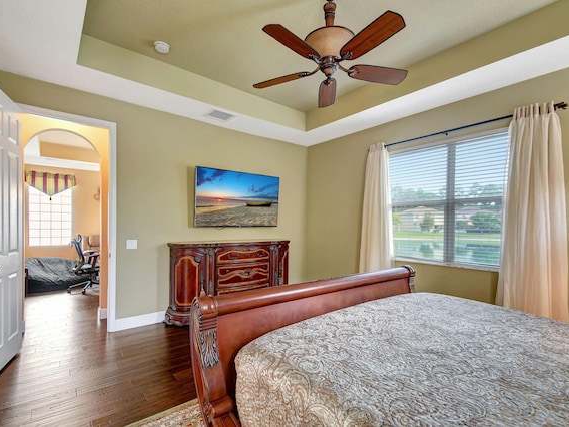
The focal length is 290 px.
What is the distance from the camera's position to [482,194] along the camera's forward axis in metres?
3.23

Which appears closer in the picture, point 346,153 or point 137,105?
point 137,105

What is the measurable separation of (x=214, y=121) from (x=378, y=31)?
2804 millimetres

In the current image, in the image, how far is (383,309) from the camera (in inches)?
75.7

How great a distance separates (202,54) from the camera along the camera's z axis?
10.1ft

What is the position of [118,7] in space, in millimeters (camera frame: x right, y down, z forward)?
(-1396, -1733, 2425)

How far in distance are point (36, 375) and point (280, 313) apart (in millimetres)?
2321

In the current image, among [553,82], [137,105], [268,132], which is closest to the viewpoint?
[553,82]

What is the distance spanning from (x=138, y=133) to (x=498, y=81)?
161 inches

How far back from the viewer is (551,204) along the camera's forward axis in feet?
8.80

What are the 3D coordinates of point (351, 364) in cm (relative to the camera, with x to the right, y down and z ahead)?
(27, 62, 119)

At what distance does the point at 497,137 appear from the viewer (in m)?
3.14

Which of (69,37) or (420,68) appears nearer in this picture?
(69,37)

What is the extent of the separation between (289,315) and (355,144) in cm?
345

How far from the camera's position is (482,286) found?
3.16 m

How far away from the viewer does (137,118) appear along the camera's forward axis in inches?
143

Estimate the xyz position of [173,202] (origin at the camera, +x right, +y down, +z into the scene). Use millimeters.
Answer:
(-1505, -143, 3919)

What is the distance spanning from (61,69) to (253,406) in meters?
3.40

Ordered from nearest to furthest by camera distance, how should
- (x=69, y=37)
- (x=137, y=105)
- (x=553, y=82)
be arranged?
(x=69, y=37)
(x=553, y=82)
(x=137, y=105)

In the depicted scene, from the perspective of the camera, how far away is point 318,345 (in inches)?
53.4

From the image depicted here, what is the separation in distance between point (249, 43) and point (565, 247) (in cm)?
352

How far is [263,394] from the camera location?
120 centimetres

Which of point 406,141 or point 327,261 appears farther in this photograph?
point 327,261
